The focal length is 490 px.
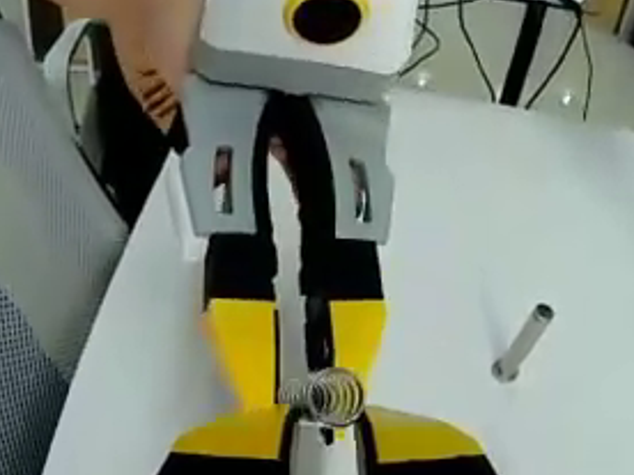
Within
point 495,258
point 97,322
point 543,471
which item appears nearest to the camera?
point 543,471

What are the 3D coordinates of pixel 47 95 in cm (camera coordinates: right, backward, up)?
(-17.0, -26.4, 8.8)

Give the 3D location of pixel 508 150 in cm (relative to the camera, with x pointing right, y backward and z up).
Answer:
(21.8, -51.7, 9.8)

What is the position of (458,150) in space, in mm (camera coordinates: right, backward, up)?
(150, -498, 92)

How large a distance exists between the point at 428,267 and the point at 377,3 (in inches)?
9.56

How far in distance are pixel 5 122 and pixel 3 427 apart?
0.558 feet

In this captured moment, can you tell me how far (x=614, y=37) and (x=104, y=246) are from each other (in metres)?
5.100

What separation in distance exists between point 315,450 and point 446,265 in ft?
0.593

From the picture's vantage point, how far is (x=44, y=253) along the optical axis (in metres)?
0.260

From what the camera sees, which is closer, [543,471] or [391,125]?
[543,471]

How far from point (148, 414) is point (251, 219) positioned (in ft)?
0.466

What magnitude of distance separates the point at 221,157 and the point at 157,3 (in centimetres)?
10.1

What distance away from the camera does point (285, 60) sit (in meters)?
0.158

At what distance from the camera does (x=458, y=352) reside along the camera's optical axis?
29.6cm

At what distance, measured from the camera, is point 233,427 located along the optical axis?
4.08 inches

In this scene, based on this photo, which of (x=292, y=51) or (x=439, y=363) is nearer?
(x=292, y=51)

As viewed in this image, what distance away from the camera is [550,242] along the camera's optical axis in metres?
0.399

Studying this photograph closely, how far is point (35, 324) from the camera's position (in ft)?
0.806

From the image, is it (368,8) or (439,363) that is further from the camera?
(439,363)

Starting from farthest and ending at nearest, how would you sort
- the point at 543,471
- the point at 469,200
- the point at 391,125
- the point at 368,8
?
the point at 391,125 → the point at 469,200 → the point at 543,471 → the point at 368,8

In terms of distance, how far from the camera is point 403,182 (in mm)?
437

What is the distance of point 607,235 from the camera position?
421 mm

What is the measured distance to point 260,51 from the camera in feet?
0.506
